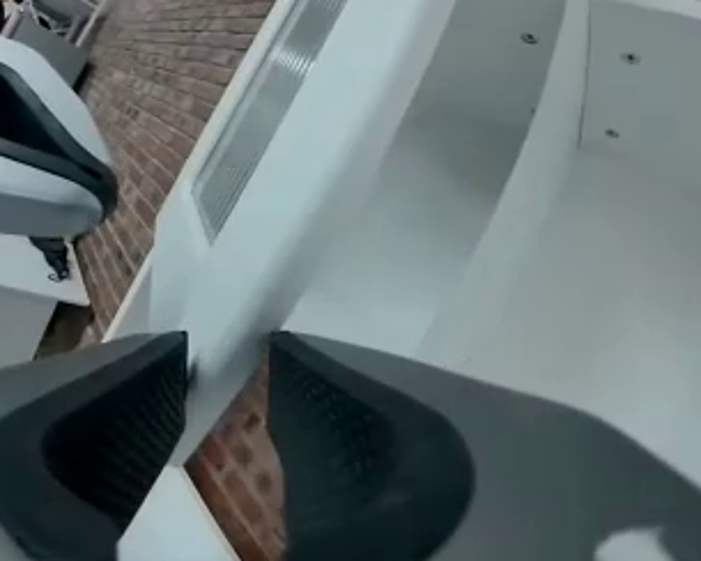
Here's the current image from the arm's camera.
**depth of the spot at <14, 100>**
approx. 3.1 in

**depth of the spot at <463, 95>**
approx. 16.1 in

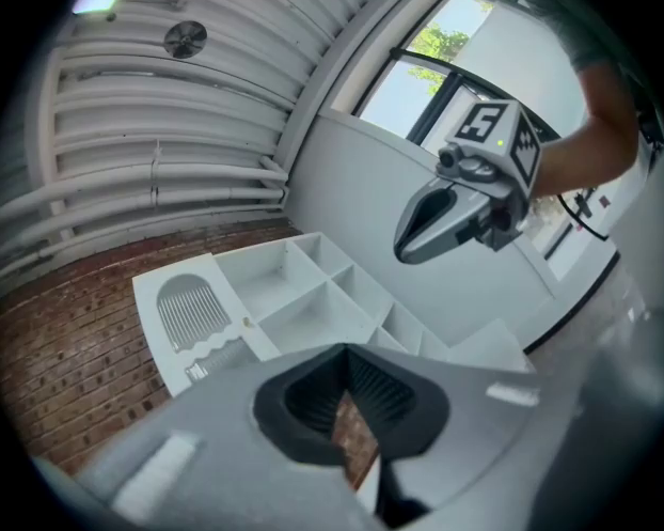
**depth of the spot at <481, 327>**
approx. 34.9 in

**depth of the spot at <457, 256>**
approx. 35.9 in

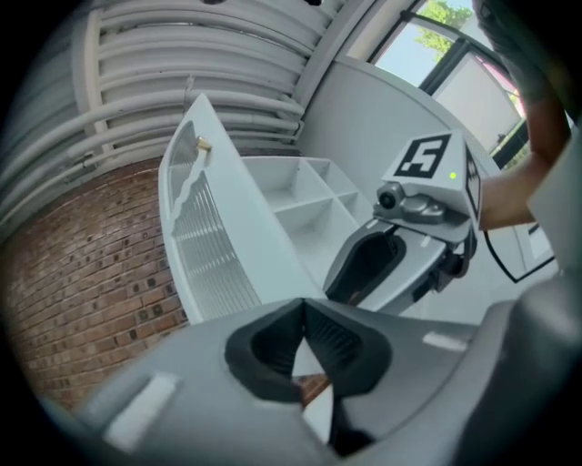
**depth of the spot at <383, 197>**
approx. 4.8 in

**depth of the spot at <361, 188>**
approx. 43.6 in

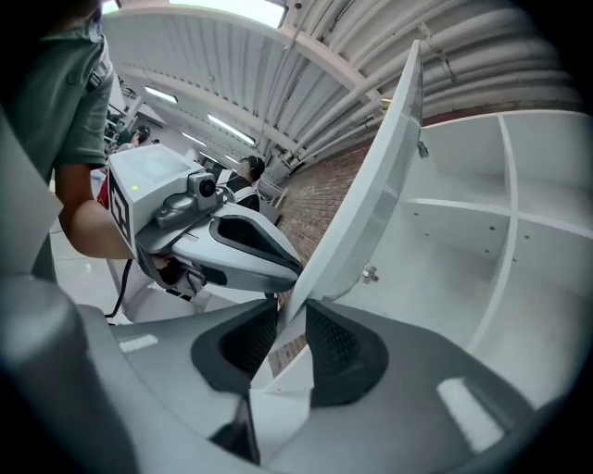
**depth of the spot at <297, 180>**
approx. 111.2 in

**depth of the spot at <213, 197>**
approx. 5.1 in

